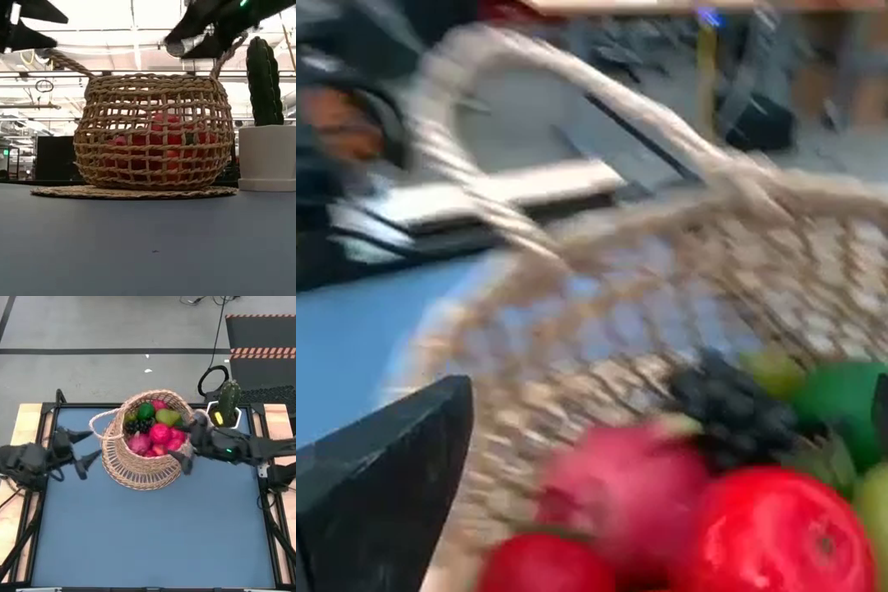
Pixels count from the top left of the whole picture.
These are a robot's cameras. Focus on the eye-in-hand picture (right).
Input: Report the depth value at the red apple located at x=779, y=539.
Output: roughly 0.198 metres
Input: Give me the range from the camera to the surface at x=590, y=252.
Output: roughly 0.265 metres
Input: What is the distance between the camera and the surface at x=464, y=239?
Output: roughly 0.594 metres
Input: The surface at x=835, y=563 nearer to the lens than the surface at x=797, y=468?
Output: yes
Input: How far is the surface at x=590, y=252 away from the red apple located at x=779, y=539?
Output: roughly 0.145 metres
Input: Could you estimate how far the surface at x=852, y=192 is from the camera?
Output: roughly 0.257 metres
Input: Estimate how far from the lens the surface at x=554, y=246 is.
Output: roughly 0.248 metres
